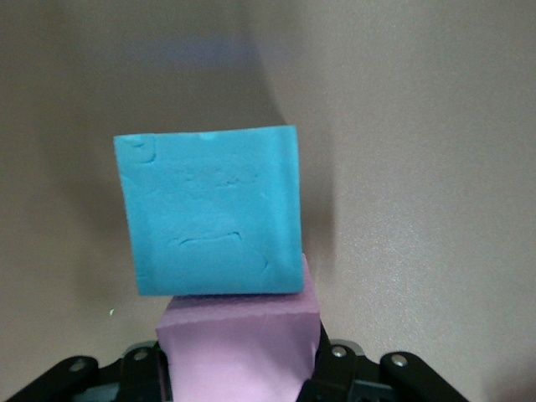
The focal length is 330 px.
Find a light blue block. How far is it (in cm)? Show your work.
Pixel: (213, 197)
Opposite edges: (127, 218), (299, 208)
Size in the image = √((299 − 127)² + (218 − 208)²) = 172 px
Real size ≈ 6.0 cm
Distance from the camera = focal length × real size ÷ size in the image = 330 × 6.0 ÷ 172 = 11.5 cm
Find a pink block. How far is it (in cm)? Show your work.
Pixel: (233, 347)
Opposite edges: (168, 361), (319, 324)
Size in the image = √((319 − 168)² + (361 − 324)²) = 155 px
Real size ≈ 5.7 cm
Distance from the camera = focal length × real size ÷ size in the image = 330 × 5.7 ÷ 155 = 12.1 cm
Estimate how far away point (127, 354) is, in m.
0.112
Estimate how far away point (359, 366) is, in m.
0.108
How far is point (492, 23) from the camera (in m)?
0.144
